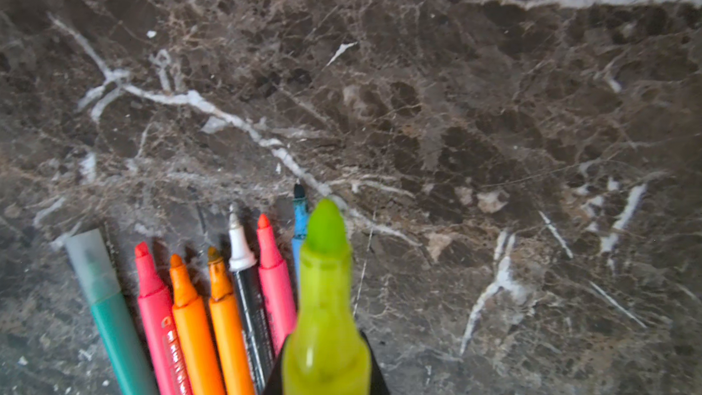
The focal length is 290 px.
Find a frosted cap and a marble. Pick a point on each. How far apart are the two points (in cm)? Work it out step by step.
Frosted cap: pixel (91, 265), depth ≈ 15.4 cm
Marble: pixel (486, 81), depth ≈ 15.3 cm
Gap in the image plane ≈ 22.8 cm
Depth gap = 15.4 - 15.3 = 0.1 cm
Total distance = √(gap in the image plane² + depth gap²) = √(22.8² + 0.1²) = 22.8 cm
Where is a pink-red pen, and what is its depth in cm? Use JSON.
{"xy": [155, 297], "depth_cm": 15.6}
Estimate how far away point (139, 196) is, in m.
0.163
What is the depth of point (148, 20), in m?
0.155
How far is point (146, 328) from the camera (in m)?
0.157
